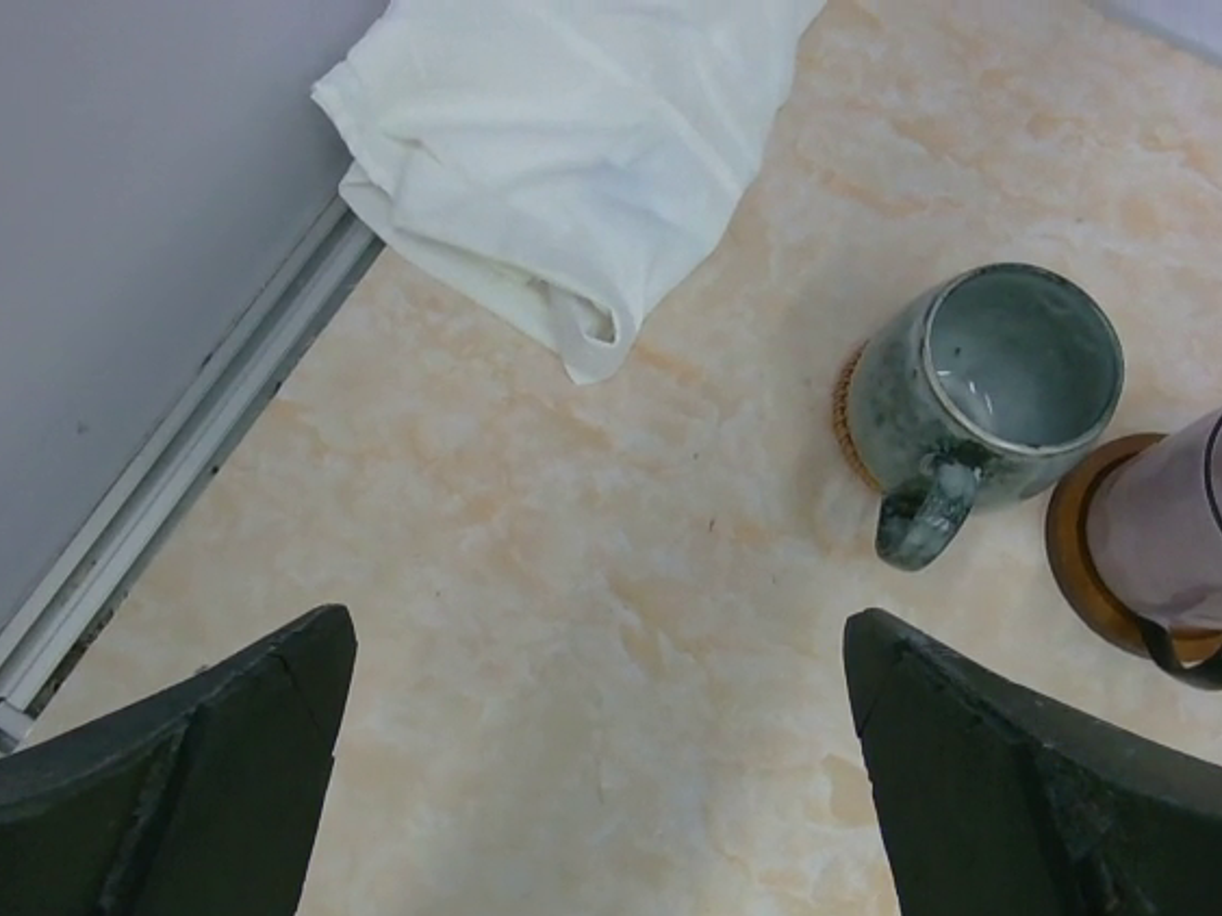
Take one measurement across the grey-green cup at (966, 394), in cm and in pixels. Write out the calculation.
Actual size ≈ 8.9 cm
Edges: (909, 306), (1031, 496)
Size in the image = √((1031 − 909)² + (496 − 306)²) = 226 px
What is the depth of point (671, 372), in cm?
41.2
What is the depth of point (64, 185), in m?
0.318
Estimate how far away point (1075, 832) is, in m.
0.077
